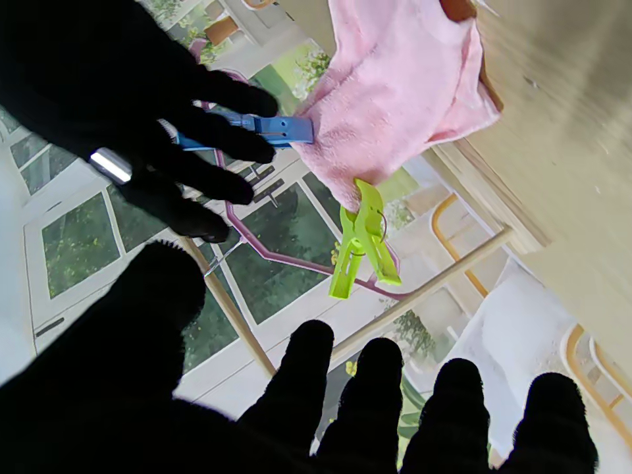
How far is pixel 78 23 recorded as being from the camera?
15.7 cm

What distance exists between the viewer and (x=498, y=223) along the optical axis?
0.439 m

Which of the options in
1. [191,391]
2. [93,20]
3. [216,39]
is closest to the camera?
[93,20]

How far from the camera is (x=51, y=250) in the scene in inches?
33.15

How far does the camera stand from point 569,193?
0.967 ft

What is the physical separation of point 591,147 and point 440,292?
415mm

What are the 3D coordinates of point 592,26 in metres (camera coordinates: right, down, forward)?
(0.144, -0.110, 0.184)

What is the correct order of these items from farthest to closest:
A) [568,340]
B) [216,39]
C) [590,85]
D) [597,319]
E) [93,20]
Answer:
[216,39] > [568,340] > [597,319] > [590,85] > [93,20]

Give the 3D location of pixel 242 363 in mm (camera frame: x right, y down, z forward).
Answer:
(-132, 228, 650)

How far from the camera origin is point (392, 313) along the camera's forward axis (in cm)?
46.2

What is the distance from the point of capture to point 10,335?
0.785 meters

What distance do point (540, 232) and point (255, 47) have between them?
0.798 metres

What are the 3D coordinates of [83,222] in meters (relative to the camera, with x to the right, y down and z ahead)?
(-0.547, -0.035, 0.850)

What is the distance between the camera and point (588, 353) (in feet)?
1.730

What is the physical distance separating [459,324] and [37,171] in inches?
42.09

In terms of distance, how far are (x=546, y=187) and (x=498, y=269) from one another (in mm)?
327

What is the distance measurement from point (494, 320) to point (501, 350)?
0.155 feet

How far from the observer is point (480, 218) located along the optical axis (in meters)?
0.463

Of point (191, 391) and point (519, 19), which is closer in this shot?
point (519, 19)

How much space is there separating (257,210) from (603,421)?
676 mm

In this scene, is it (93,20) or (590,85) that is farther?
(590,85)

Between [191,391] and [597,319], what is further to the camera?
[191,391]

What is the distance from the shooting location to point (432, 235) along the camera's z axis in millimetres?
655
